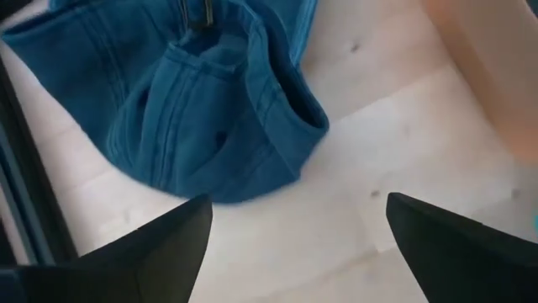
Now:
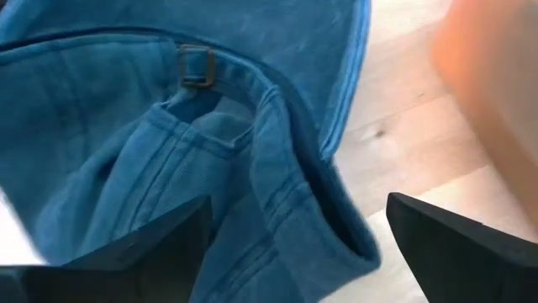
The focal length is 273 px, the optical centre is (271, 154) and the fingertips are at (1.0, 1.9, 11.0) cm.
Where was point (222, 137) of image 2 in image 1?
[224, 64]
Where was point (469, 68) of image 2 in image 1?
out of view
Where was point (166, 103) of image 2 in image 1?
[178, 42]
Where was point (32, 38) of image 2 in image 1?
[75, 2]
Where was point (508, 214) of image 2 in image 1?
[462, 103]
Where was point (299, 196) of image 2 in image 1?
[274, 92]
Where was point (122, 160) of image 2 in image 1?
[153, 88]
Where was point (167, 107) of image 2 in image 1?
[180, 45]
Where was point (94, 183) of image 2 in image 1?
[137, 109]
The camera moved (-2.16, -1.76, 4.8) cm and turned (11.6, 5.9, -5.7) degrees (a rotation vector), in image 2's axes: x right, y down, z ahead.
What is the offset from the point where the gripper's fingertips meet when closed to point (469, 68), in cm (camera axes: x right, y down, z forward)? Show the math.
Match in image 1: out of view, so can't triangulate
Depth ≈ 15.0 cm
Right of the camera = (x - centre x) * depth / focal length = (469 - 271) * 15.0 / 273 = 10.9 cm
Down from the camera = (y - centre y) * depth / focal length = (68 - 154) * 15.0 / 273 = -4.7 cm
From the fingertips = (right, down, depth) - fingertips = (10.9, -4.7, 15.0) - (1.0, 1.9, 11.0) = (9.9, -6.6, 4.0) cm
Would the fingertips close on that exact spot? no
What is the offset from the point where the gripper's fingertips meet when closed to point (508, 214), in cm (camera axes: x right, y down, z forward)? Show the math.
Match in image 1: (462, 103)
Lens distortion: small
With the camera's turn undone = (462, 103) rotated by (-11.6, -5.9, 5.7) degrees = (422, 177)
Disparity in x = 422 - 508 = -86 px
Pixels from centre = 422 - 271 = 151 px
Depth = (focal length * move right - pixels from centre * move ahead) / disparity = (273 * (-2.16) - 151 * 4.8) / (-86) = (-589.68 - 724.8) / (-86) = -1314.48 / (-86) = 15.3 cm
Right of the camera ≈ 13.5 cm
Down from the camera ≈ 3.4 cm
From the fingertips = (right, down, depth) - fingertips = (13.5, 3.4, 15.3) - (1.0, 1.9, 11.0) = (12.5, 1.5, 4.3) cm
Would the fingertips close on that exact spot? no
